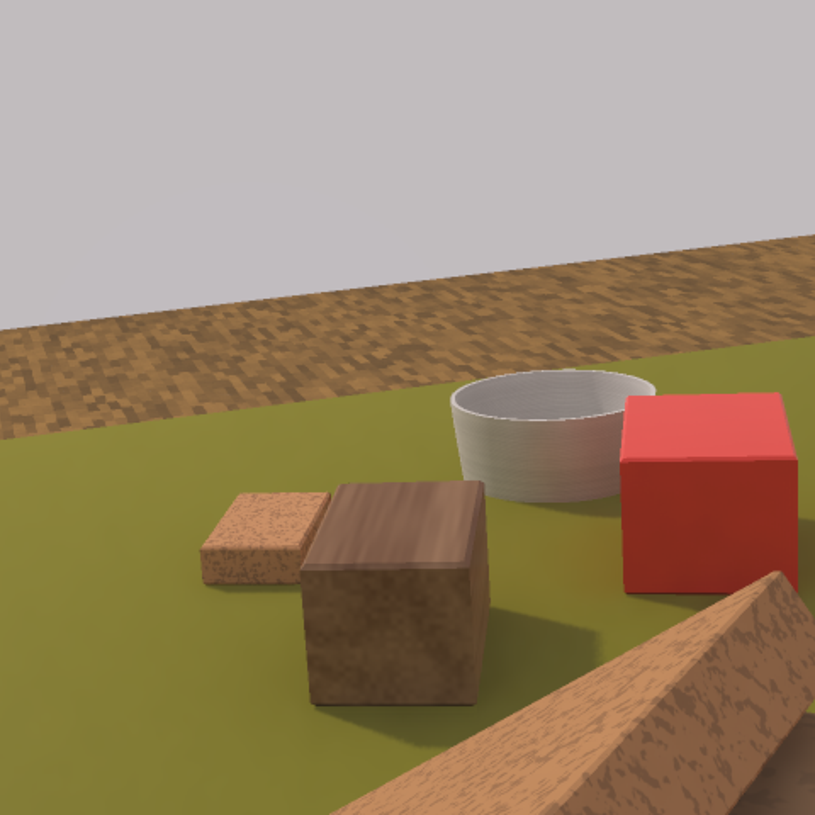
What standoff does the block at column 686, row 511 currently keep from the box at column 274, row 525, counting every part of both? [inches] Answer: 3.6
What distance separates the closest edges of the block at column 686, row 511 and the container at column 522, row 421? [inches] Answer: 0.7
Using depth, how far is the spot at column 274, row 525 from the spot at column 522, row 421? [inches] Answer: 3.5
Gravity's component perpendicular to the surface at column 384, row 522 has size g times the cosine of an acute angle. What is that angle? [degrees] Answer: 0
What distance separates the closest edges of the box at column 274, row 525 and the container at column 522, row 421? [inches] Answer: 2.1
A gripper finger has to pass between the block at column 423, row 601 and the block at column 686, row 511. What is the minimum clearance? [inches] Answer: 1.4
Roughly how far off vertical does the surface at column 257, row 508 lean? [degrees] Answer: 90
